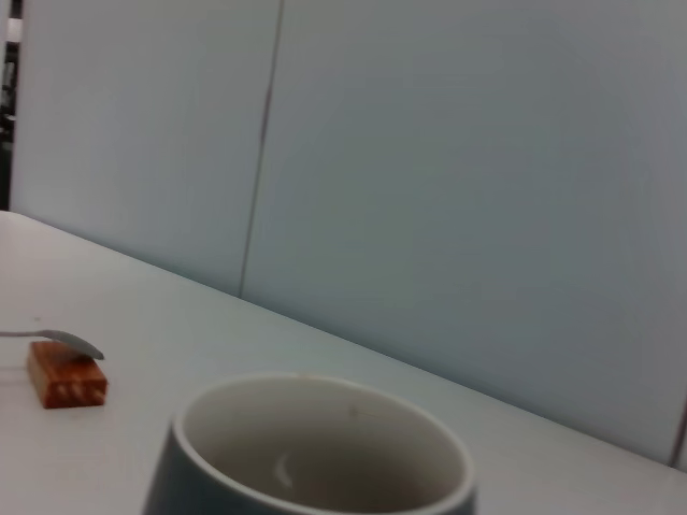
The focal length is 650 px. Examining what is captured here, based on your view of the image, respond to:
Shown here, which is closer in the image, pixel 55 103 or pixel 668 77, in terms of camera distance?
pixel 668 77

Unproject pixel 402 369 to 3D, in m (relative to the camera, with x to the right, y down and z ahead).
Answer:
(0.048, 0.090, 0.524)

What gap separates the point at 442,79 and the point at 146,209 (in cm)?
35.9

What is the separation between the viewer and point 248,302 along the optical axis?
2.060ft

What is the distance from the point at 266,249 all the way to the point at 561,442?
1.011 ft

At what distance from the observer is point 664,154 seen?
1.419 ft

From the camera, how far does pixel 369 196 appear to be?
0.552 m

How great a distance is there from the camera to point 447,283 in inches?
20.56

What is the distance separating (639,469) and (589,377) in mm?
71

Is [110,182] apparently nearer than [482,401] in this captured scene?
No

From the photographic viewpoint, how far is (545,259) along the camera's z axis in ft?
1.573

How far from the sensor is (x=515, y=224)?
1.603 ft

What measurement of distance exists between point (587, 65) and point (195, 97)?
0.372m

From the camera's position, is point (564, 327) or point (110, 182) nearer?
point (564, 327)

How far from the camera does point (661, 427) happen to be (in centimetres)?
44.9

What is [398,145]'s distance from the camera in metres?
0.533

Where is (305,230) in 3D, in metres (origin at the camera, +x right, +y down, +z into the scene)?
(-0.034, -0.024, 0.584)

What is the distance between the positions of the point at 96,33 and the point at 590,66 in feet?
1.748

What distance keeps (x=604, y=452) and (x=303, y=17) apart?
0.418 m

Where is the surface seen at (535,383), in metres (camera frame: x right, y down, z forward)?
(0.145, 0.095, 0.491)

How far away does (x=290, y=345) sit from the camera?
520 millimetres
